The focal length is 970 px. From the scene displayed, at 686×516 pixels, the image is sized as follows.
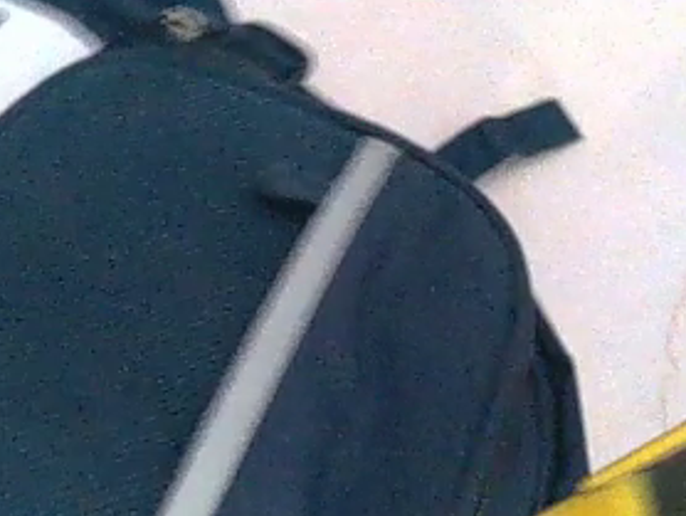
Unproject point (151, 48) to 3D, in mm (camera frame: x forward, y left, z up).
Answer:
(310, 61, 66)

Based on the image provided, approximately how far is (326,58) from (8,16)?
0.535 feet

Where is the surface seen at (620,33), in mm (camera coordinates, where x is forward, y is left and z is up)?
(513, -144, 116)

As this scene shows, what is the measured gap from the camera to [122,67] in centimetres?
29.6

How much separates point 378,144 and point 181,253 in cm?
7.5

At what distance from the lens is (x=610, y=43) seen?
507mm

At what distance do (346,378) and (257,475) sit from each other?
0.040 meters

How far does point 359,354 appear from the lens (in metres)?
0.275

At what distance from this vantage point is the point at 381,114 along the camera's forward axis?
436mm

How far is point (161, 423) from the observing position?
0.810 feet

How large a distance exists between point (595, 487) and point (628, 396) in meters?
0.268

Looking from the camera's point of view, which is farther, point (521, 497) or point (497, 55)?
point (497, 55)

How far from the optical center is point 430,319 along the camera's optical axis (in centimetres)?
29.3

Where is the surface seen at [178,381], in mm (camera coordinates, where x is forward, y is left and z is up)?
(253, 43, -33)

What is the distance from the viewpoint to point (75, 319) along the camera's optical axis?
0.832ft

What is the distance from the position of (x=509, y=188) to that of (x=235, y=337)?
0.214m

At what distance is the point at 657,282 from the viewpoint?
1.467 feet

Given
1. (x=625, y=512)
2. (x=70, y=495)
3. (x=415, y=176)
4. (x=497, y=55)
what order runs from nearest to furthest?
1. (x=625, y=512)
2. (x=70, y=495)
3. (x=415, y=176)
4. (x=497, y=55)

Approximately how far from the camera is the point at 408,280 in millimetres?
293

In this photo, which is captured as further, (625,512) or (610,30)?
(610,30)

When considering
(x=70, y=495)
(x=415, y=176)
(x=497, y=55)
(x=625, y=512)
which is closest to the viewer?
(x=625, y=512)

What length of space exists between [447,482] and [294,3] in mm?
257

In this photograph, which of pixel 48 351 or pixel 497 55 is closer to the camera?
pixel 48 351
